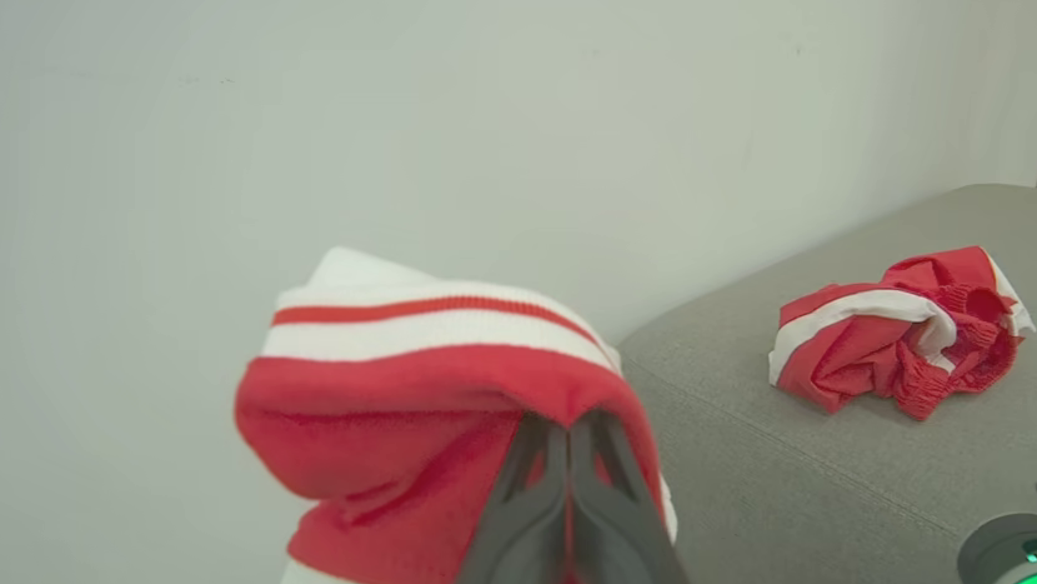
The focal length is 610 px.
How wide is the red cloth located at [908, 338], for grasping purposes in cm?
Approx. 11.2 cm
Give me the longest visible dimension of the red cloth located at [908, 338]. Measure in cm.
Approx. 21.0 cm
